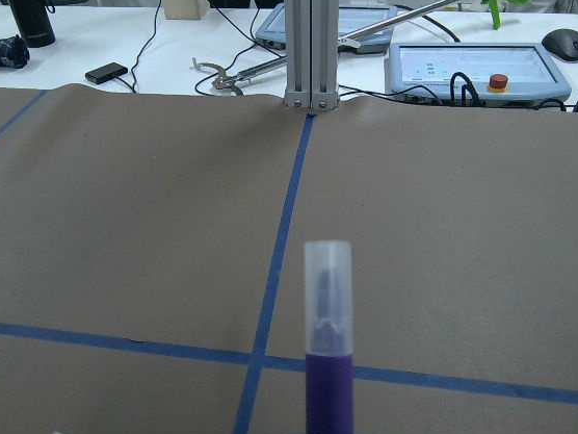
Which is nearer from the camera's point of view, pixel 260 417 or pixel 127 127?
pixel 260 417

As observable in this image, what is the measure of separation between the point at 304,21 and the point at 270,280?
1.044 feet

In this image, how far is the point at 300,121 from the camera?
607mm

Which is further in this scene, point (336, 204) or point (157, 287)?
point (336, 204)

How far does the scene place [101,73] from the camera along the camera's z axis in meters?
0.961

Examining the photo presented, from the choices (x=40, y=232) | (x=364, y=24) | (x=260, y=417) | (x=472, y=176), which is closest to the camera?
(x=260, y=417)

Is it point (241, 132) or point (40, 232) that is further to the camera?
point (241, 132)

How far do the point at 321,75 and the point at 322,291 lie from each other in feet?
1.619

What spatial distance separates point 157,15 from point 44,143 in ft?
2.543

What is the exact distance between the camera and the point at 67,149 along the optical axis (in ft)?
1.899

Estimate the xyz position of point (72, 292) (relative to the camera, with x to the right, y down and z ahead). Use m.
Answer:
(-0.184, 0.065, 0.409)

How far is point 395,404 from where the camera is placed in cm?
32.8

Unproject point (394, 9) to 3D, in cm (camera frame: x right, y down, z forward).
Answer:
(25.3, -49.7, 113.8)

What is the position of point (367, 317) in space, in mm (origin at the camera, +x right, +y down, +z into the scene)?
(62, 80, 381)

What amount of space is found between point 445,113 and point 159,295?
16.49 inches

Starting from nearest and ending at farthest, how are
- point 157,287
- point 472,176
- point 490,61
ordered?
point 157,287
point 472,176
point 490,61

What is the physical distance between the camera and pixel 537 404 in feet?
1.065

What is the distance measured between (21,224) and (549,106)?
77.7cm

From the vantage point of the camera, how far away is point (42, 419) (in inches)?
12.88

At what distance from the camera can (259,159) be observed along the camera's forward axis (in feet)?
1.798

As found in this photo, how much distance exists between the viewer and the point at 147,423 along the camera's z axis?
323 mm

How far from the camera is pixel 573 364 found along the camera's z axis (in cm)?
34.5

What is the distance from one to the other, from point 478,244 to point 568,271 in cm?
7.4
